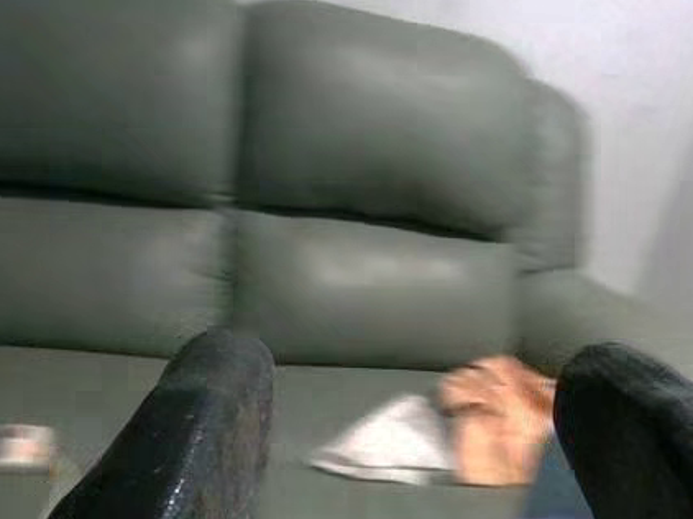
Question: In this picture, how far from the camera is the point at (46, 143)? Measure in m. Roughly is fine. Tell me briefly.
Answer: Maybe 0.98 metres.

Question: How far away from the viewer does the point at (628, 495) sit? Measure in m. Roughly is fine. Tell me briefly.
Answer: 0.08 metres or so.

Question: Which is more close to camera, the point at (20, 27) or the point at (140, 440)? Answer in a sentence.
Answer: The point at (140, 440) is closer to the camera.

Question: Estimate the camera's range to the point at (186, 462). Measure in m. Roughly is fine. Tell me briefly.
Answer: 0.06 metres from the camera.

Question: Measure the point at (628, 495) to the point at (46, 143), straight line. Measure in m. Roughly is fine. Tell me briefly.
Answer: Just about 1.03 metres.

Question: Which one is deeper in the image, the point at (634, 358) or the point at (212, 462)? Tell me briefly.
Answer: The point at (634, 358).

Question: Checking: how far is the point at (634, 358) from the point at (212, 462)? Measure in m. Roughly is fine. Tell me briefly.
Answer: 0.06 metres or so.

